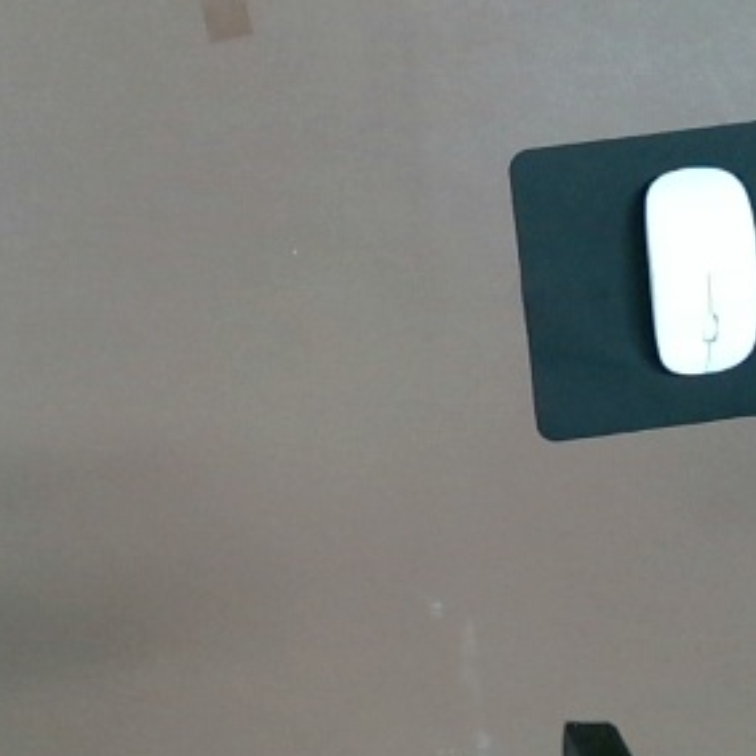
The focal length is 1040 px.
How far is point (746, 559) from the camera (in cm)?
59.6
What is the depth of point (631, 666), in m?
0.603
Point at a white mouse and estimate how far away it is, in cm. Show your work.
Location: (701, 228)
Edges: (695, 169), (712, 372)
Size in pixels = √((712 - 695)² + (372 - 169)²) = 204 px
Physical size ≈ 11.2 cm
Depth = focal length × physical size / size in pixels = 1040 × 11.2 / 204 = 57.1 cm
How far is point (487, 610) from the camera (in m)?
0.596
